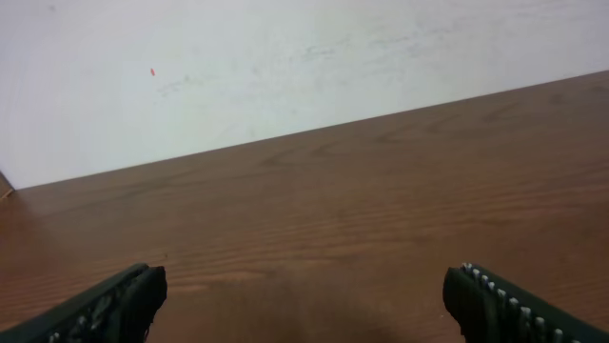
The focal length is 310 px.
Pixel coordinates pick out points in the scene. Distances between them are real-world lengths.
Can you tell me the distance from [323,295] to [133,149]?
1.661ft

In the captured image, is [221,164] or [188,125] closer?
[221,164]

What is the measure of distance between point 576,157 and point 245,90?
0.519 metres

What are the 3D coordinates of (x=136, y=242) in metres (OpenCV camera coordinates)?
(-0.225, 0.093, 0.406)

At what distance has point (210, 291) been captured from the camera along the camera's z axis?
31.7cm

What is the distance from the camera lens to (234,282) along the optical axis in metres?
0.322

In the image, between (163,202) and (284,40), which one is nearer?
(163,202)

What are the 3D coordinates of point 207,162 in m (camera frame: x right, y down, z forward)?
(-0.185, -0.018, 0.578)

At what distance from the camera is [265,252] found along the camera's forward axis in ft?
1.152

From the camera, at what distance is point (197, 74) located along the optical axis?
1.825ft

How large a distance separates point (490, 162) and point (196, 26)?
0.509 meters

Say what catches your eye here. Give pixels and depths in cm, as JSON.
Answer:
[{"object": "white wall", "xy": [285, 67], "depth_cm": 56.5}]

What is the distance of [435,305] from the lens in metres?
0.263

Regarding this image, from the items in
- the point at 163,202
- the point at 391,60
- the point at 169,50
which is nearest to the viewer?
the point at 163,202

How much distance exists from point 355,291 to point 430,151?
0.279 metres

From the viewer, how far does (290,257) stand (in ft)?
1.112

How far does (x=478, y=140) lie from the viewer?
0.483 meters

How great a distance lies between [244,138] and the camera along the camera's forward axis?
622mm
